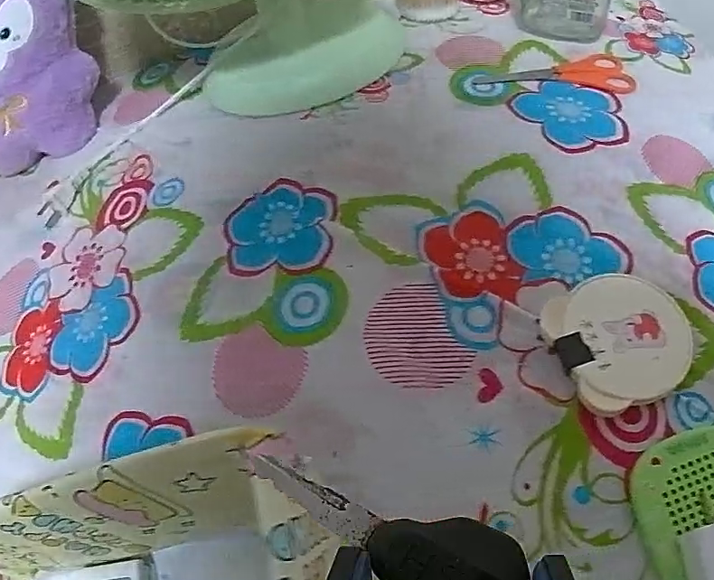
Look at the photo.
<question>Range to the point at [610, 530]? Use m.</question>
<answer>Approximately 0.213 m</answer>
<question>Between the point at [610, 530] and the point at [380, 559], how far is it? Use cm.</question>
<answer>Approximately 15.6 cm</answer>
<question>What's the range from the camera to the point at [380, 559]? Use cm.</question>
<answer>Approximately 11.1 cm</answer>
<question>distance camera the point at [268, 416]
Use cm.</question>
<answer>Approximately 27.5 cm</answer>
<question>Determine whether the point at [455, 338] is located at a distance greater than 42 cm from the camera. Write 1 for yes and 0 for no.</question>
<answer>0</answer>
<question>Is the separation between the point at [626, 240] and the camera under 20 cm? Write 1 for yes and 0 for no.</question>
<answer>0</answer>
